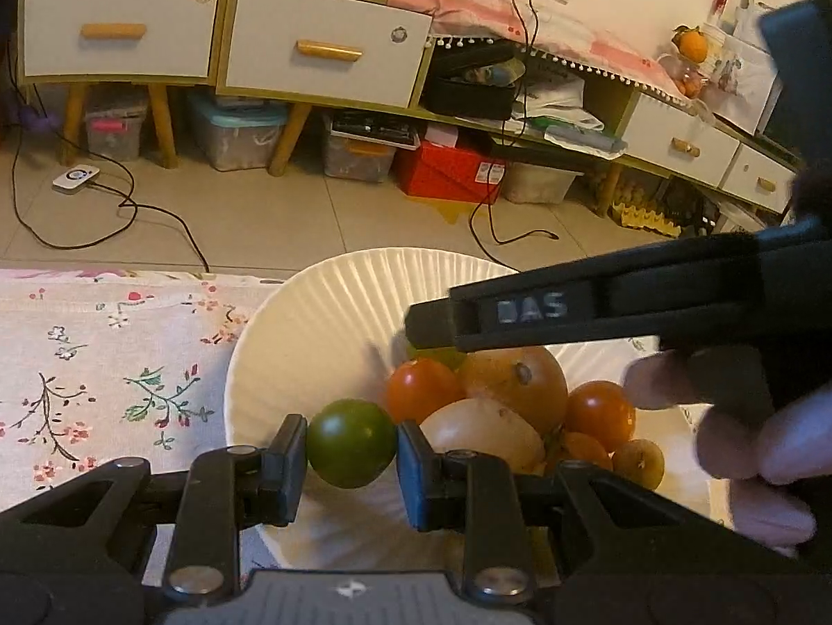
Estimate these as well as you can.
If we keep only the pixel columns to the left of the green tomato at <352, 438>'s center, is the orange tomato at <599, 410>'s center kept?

No

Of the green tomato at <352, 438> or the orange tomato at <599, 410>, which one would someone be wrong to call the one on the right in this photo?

The green tomato

